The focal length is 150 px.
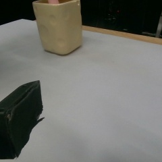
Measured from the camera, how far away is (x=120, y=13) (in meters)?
1.785

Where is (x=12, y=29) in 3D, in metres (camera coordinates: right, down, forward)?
(-0.239, -0.181, 0.521)

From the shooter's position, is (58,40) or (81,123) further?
(58,40)

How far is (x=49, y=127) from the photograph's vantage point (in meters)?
0.192

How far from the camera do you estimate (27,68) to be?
0.311 metres

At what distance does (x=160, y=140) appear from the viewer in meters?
0.165

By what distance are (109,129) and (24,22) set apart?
0.556 meters

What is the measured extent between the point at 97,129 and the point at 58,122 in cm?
5.2

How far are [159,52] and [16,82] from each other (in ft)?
1.032

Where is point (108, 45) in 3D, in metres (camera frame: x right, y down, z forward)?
(0.073, -0.091, 0.375)

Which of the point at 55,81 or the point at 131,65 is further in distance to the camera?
the point at 131,65

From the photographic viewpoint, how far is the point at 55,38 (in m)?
0.319

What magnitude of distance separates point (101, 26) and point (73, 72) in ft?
5.093

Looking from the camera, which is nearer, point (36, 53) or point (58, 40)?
point (58, 40)

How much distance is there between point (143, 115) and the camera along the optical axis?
0.639 ft

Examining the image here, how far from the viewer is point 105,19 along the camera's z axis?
5.639 ft

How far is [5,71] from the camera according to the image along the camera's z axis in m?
0.307
